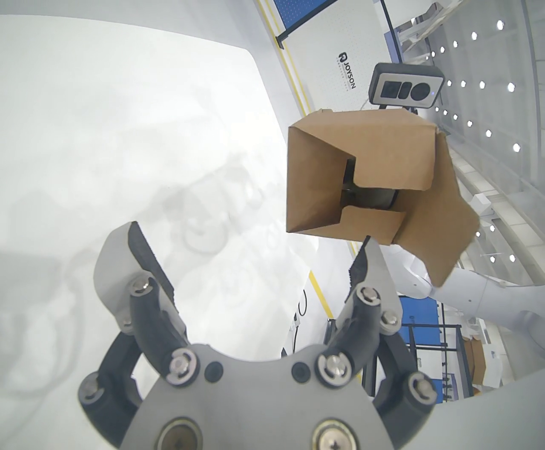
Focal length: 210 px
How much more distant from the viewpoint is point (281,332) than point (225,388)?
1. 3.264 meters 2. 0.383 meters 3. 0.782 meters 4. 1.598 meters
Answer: 2. 0.383 meters
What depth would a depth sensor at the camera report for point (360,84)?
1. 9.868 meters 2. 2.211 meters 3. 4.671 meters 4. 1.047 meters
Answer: 2. 2.211 meters
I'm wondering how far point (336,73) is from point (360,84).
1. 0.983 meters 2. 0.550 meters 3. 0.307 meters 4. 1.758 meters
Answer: 3. 0.307 meters
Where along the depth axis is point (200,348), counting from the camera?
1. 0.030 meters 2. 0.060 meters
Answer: 2. 0.060 meters
